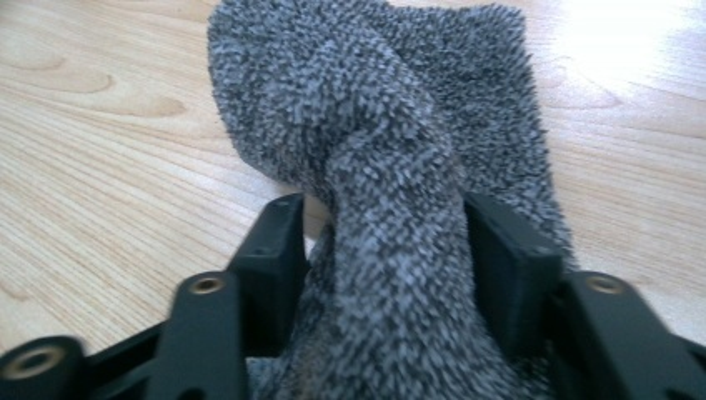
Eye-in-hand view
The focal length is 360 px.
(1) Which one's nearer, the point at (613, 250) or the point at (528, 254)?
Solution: point at (528, 254)
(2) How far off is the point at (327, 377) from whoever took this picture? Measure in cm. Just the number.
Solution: 6.6
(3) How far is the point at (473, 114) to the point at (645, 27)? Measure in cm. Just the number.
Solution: 8.7
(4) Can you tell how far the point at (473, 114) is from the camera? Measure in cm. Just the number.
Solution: 11.8
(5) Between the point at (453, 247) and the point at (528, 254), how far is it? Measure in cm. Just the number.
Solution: 1.5
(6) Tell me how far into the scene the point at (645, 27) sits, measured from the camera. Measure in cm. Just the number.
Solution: 14.0
